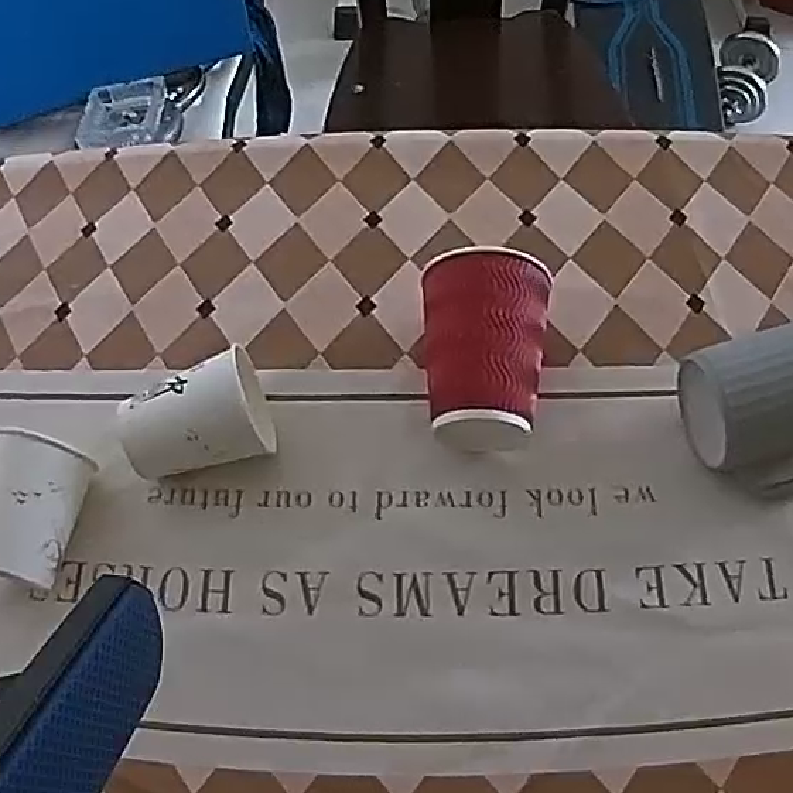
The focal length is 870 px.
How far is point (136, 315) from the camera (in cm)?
62.7
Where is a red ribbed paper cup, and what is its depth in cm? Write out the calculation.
Pixel: (484, 342)
Edge pixels: (480, 447), (488, 247)
Size in pixels = √((488 - 480)² + (447 - 247)²) = 200 px
Physical size ≈ 12.8 cm
Depth = focal length × physical size / size in pixels = 870 × 12.8 / 200 = 55.7 cm
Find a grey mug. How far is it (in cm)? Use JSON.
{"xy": [771, 396], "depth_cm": 52.1}
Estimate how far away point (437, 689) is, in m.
0.485
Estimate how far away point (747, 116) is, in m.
1.810
